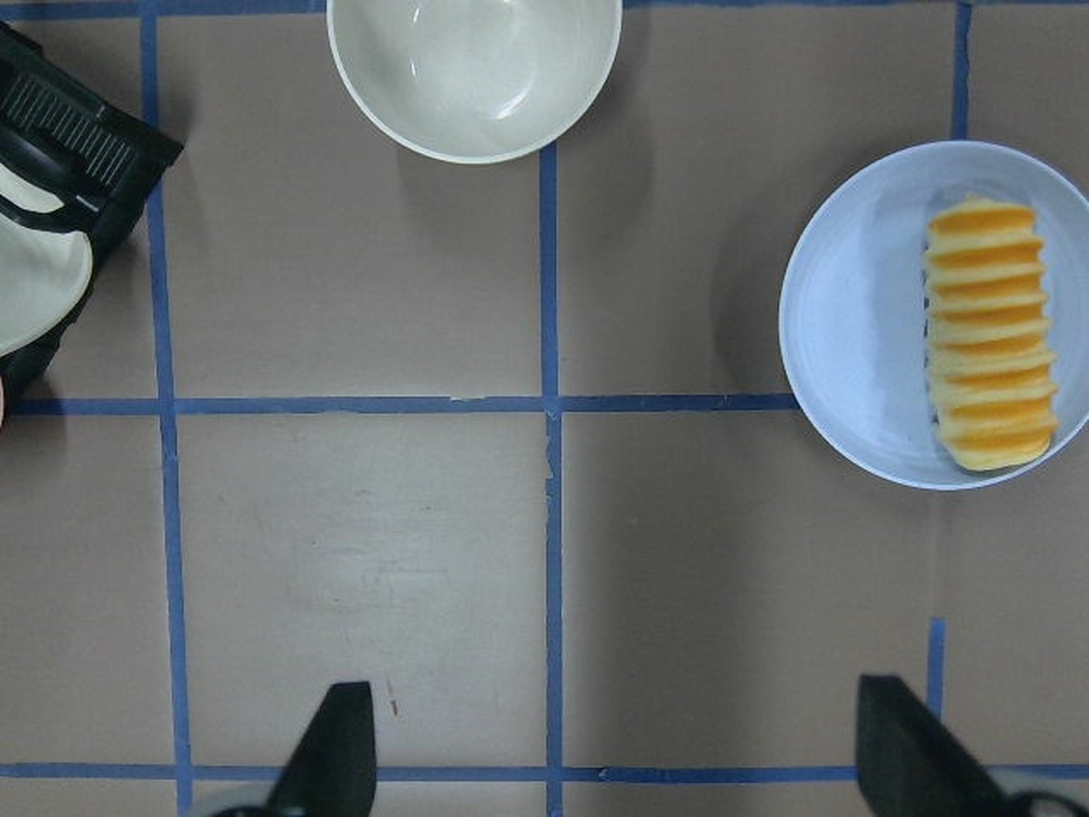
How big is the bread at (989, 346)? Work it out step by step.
True size ≈ 15.1 cm
Edges: (977, 197), (1000, 467)
Size in pixels = sqrt((1000 - 977)^2 + (467 - 197)^2) = 271 px
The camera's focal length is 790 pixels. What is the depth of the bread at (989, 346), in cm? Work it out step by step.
Distance = focal length * true size / size in pixels = 790 * 15.1 / 271 = 44.0 cm
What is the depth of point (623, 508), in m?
0.489
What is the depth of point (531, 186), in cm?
47.3
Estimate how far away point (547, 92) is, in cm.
46.2
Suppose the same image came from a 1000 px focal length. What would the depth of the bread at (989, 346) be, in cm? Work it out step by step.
Distance = focal length * true size / size in pixels = 1000 * 15.1 / 271 = 55.7 cm
